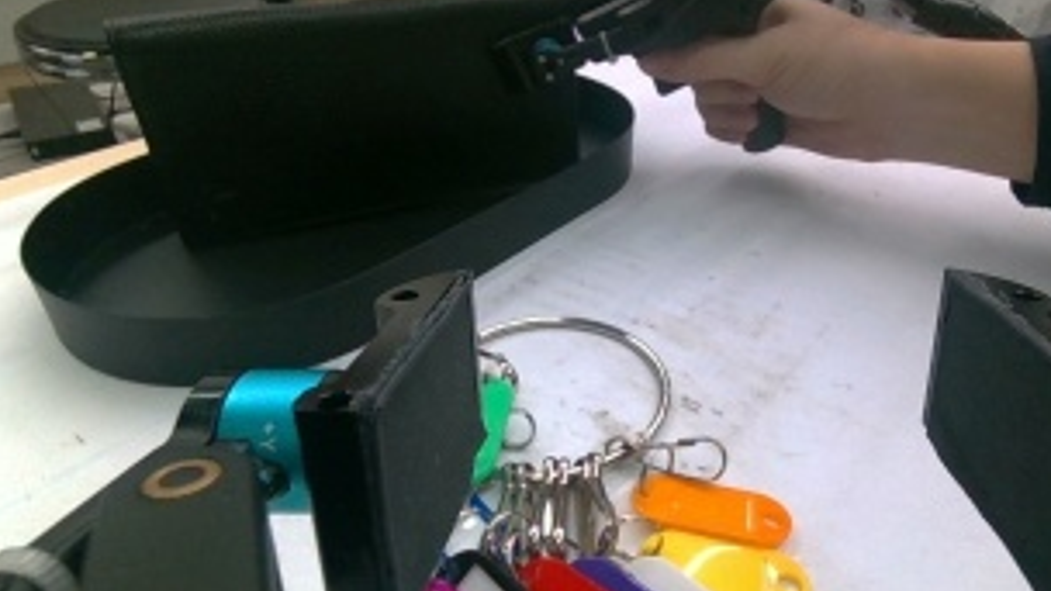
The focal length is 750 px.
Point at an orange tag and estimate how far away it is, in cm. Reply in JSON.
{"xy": [693, 506], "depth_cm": 22.3}
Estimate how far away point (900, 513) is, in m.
0.23
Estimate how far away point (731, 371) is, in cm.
28.4
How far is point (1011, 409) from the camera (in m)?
0.09
